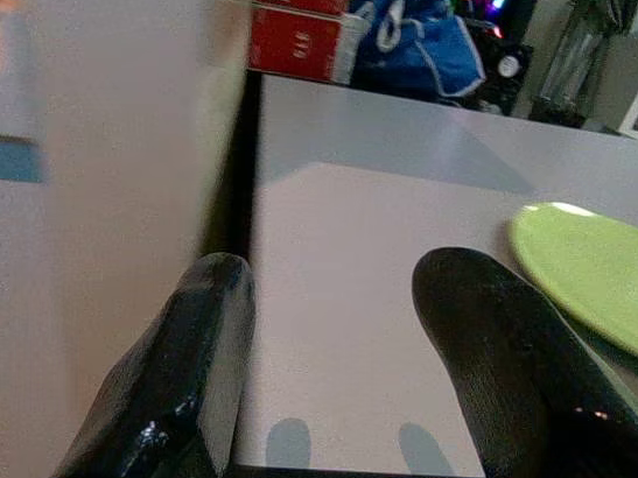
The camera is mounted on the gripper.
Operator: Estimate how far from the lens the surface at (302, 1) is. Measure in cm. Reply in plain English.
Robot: Its depth is about 82.9cm.
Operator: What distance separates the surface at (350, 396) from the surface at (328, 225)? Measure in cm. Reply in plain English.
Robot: Around 16.7cm, point to point.
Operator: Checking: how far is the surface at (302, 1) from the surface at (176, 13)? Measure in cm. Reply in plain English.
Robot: About 65.3cm apart.
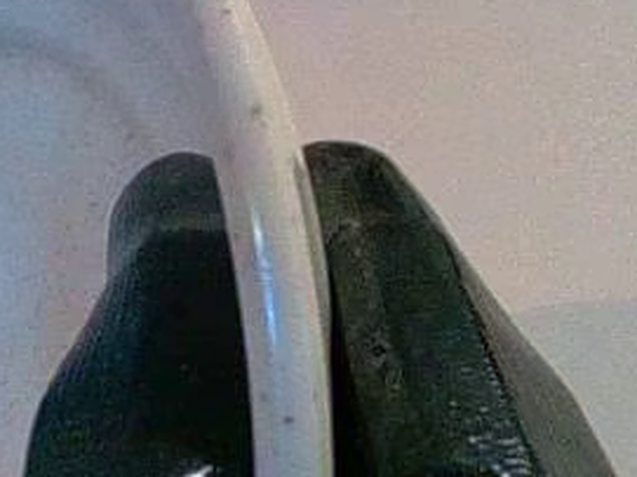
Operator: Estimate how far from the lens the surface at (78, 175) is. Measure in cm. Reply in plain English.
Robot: Its depth is about 11.8cm.
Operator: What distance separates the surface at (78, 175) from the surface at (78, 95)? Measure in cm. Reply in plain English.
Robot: Around 1.0cm, point to point.
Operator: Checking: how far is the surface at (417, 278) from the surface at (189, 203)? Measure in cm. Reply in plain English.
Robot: About 2.0cm apart.
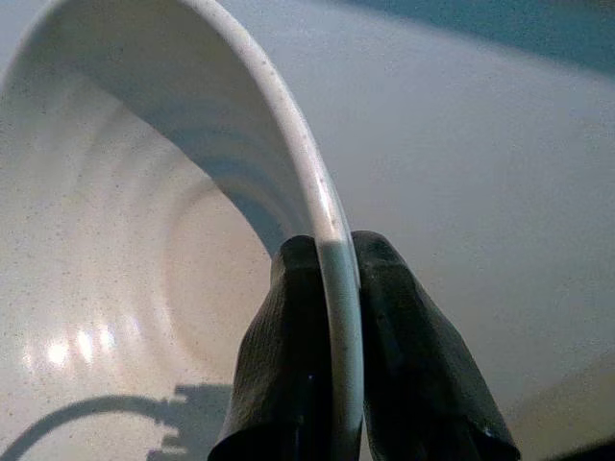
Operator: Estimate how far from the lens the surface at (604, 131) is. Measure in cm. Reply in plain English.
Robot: Its depth is about 22.6cm.
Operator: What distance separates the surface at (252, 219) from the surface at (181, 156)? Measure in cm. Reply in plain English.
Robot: Around 3.6cm, point to point.
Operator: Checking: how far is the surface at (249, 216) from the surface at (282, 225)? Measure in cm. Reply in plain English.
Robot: About 1.6cm apart.
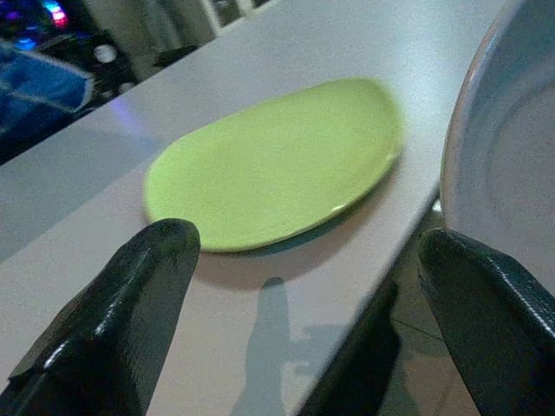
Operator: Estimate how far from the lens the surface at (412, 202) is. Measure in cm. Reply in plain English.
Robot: Its depth is about 21.0cm.
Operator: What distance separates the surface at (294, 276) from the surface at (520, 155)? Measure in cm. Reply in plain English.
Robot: Around 11.8cm, point to point.
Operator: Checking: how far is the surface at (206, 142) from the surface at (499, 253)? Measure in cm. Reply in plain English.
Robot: About 29.9cm apart.
